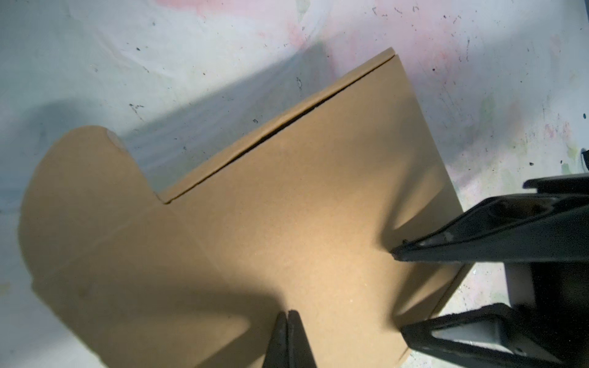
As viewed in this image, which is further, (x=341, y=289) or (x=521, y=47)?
(x=521, y=47)

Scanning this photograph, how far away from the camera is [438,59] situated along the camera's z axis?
0.222 metres

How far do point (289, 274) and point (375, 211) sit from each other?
0.062m

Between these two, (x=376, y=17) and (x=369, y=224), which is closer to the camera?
(x=369, y=224)

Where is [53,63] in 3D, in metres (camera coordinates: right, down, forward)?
(-0.125, -0.070, 0.112)

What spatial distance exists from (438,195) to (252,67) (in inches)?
6.24

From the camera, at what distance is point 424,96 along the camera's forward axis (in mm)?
214

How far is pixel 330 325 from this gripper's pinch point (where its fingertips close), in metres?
0.030

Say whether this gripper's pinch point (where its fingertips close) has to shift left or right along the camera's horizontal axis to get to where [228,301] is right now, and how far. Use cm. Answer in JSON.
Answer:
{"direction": "left", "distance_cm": 2.4}

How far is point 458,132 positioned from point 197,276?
293 mm

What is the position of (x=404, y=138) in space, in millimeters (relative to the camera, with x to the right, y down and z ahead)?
(77, -38, 134)

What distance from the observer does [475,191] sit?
24.3cm

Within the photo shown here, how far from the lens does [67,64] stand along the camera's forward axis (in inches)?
4.48

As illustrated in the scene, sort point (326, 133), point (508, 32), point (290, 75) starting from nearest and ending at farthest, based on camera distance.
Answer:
point (326, 133) < point (290, 75) < point (508, 32)

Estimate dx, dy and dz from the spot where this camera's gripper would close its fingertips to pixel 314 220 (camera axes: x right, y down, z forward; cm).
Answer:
(1.5, -4.1, 1.2)

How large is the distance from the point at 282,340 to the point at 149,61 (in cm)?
16.1

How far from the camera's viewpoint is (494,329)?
126mm

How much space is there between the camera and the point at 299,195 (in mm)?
103

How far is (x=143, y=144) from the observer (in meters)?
0.125

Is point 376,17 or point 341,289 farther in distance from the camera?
point 376,17

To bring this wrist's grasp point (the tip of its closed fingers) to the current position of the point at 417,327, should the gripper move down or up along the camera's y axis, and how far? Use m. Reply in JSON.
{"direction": "down", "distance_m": 0.019}

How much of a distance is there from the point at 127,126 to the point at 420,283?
20.3 cm

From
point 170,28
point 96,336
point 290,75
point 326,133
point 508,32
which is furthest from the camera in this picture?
point 508,32

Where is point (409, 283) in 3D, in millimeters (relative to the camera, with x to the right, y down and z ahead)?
(78, 49, 130)

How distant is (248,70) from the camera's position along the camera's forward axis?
14.9cm

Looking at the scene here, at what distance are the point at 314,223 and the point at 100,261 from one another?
0.289 feet

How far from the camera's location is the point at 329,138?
11.1 cm
